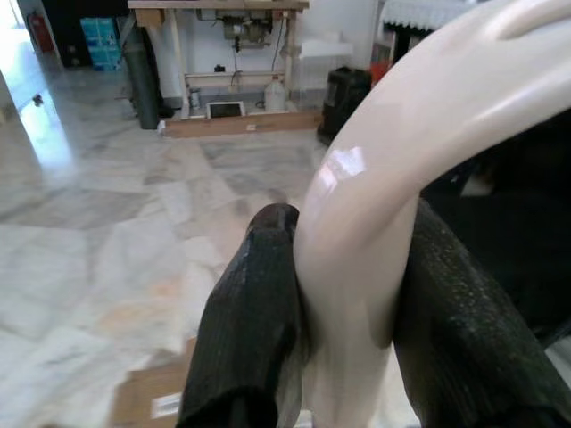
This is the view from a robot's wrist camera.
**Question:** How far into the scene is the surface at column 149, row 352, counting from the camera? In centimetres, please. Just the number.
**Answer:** 93.1

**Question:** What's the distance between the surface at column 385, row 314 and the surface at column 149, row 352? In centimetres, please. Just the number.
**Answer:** 100.4

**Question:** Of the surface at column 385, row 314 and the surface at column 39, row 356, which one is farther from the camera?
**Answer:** surface at column 39, row 356

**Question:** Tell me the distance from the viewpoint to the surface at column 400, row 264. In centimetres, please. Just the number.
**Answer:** 6.5

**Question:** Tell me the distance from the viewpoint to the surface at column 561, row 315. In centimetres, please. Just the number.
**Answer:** 96.8

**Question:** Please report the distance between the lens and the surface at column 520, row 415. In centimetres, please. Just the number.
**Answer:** 7.6

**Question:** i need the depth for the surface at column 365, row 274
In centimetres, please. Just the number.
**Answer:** 6.2

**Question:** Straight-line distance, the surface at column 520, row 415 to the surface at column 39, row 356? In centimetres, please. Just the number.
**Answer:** 113.9

